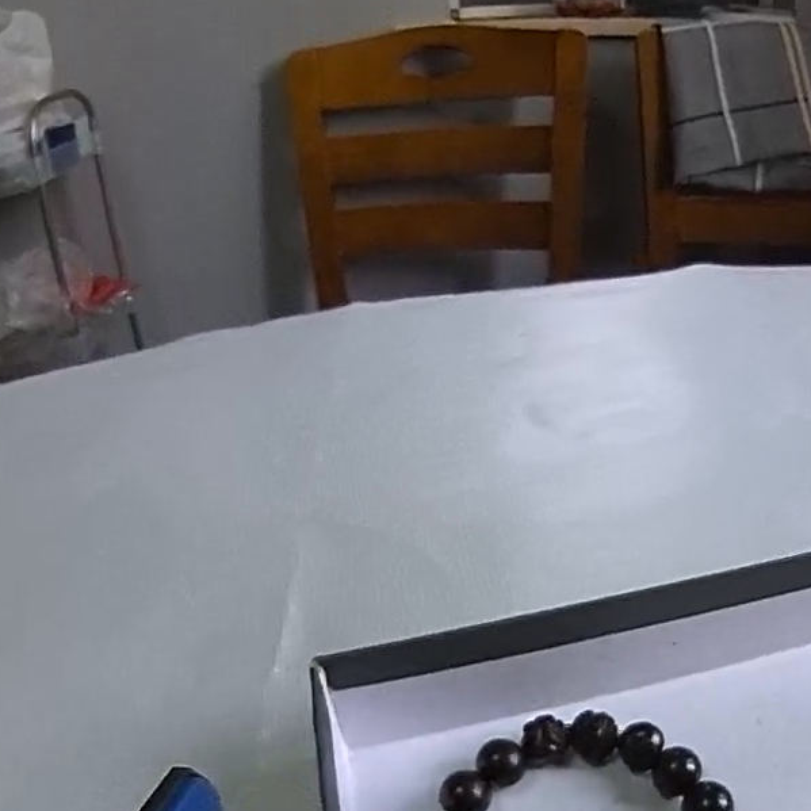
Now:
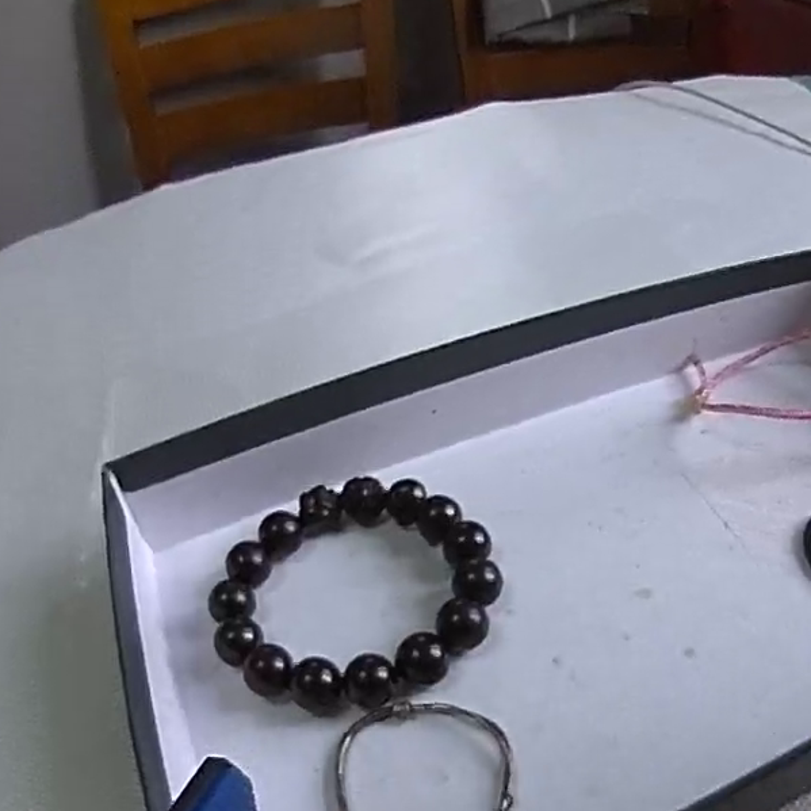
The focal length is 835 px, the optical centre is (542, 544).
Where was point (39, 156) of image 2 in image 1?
[212, 230]
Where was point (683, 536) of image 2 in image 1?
out of view
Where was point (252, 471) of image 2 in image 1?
[472, 685]
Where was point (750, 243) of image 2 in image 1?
out of view
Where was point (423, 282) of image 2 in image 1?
[645, 471]
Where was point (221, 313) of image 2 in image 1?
[425, 470]
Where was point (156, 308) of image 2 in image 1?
[352, 448]
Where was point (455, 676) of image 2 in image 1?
out of view
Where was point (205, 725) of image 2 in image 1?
out of view
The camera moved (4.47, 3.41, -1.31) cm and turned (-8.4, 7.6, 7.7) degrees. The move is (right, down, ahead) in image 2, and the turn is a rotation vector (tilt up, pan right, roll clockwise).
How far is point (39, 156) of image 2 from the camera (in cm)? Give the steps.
Same point in image 1: (212, 230)
Lens distortion: too large to triangulate
Depth by eye ≈ 98.2 cm
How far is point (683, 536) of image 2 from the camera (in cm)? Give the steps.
Same point in image 1: out of view, so can't triangulate
Depth by eye ≈ 25.8 cm
